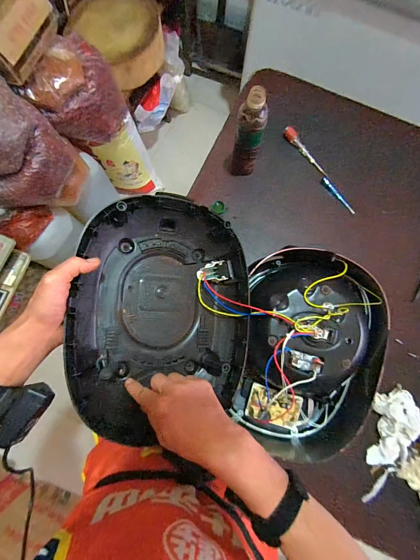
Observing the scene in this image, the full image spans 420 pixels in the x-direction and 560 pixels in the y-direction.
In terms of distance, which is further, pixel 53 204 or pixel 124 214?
pixel 53 204

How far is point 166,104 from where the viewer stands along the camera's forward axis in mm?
1443

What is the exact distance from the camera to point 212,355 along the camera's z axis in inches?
18.16

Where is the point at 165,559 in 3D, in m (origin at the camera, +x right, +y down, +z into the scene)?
(-0.039, 0.246, 0.247)

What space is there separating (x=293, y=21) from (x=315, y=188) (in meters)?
0.727

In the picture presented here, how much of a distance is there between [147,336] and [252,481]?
23.8 cm

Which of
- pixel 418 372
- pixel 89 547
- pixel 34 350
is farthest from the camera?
pixel 418 372

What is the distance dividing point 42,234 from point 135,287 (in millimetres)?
766

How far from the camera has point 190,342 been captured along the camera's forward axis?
463mm

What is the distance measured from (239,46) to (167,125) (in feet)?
1.811

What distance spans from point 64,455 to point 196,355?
1312mm

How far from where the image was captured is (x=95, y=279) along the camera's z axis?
0.405m

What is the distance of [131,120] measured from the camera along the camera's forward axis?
3.691 feet

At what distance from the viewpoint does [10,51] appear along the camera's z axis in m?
0.761

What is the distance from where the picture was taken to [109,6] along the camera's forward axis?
1185 mm

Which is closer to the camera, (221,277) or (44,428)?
(221,277)

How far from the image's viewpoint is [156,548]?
0.258 metres

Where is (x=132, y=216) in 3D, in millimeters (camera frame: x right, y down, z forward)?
(-115, -93, 413)

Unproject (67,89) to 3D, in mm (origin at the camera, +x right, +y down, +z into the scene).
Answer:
(-446, -595, 879)

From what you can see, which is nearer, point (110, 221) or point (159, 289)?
point (110, 221)

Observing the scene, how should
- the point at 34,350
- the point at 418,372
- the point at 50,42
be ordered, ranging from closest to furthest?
the point at 34,350, the point at 418,372, the point at 50,42

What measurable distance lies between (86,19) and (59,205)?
31.94 inches

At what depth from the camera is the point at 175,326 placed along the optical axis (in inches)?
18.17
